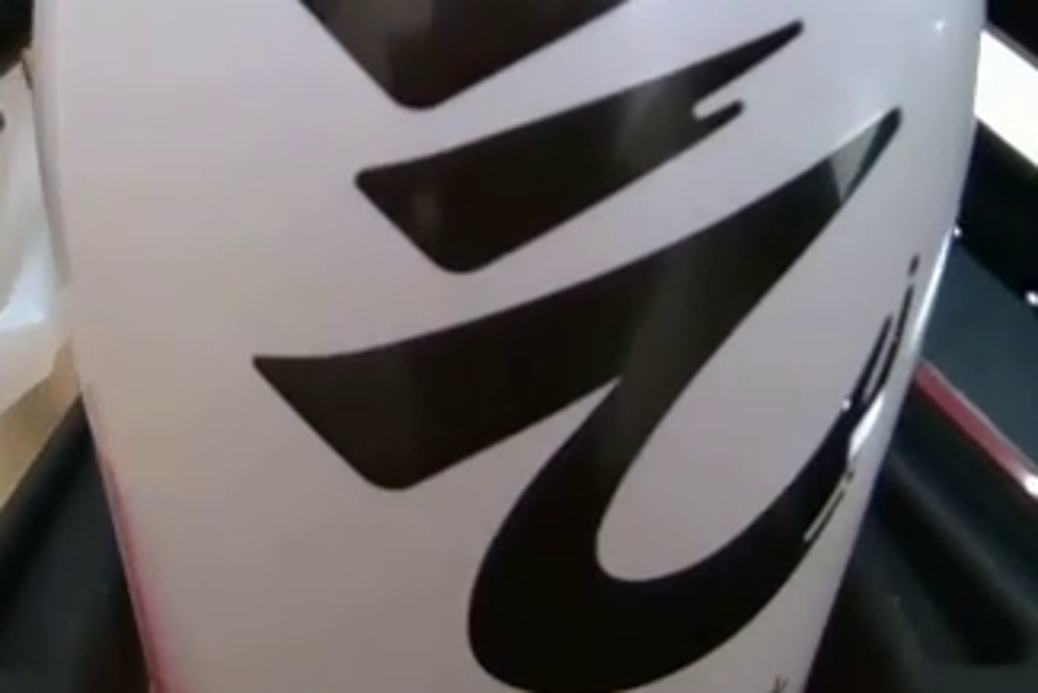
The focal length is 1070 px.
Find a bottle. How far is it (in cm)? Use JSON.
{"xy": [512, 81], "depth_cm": 5.4}
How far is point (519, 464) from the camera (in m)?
0.06
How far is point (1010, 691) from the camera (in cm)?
7.8
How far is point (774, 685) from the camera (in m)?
0.08
